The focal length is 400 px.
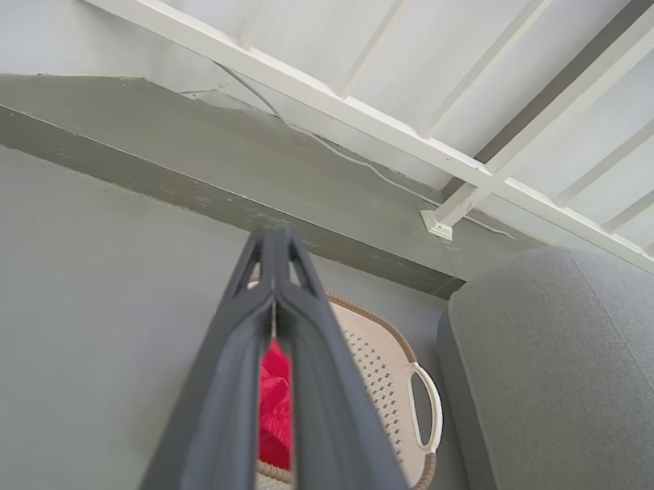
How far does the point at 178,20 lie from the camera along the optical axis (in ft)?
1.86

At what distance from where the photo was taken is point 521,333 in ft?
2.01

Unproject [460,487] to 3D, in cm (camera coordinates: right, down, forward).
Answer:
(19.4, 35.9, 63.4)

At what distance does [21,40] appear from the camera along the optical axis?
0.51m

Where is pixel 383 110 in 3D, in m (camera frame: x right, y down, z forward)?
(0.142, -0.347, 1.021)

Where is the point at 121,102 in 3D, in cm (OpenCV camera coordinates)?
(-37.8, -26.4, 65.9)

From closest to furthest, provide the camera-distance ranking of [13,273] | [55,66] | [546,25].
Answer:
[13,273] → [55,66] → [546,25]

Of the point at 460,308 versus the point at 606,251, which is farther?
the point at 606,251

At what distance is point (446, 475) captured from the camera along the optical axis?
636 mm

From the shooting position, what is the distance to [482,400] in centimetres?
62.2

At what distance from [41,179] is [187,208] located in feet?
0.79

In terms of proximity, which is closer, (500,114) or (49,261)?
(49,261)

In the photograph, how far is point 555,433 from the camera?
0.52 meters

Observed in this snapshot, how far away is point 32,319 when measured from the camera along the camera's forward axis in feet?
1.44

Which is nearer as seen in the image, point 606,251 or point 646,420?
point 646,420

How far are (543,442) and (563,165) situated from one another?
815 mm

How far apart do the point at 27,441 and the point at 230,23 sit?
807mm

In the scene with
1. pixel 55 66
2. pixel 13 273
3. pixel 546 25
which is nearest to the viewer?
pixel 13 273

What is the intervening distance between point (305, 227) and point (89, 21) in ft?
1.71

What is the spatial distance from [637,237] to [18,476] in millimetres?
1359

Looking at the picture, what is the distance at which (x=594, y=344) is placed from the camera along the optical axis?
544 mm

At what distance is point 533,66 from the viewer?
3.229ft

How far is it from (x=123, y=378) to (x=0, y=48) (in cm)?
52.9
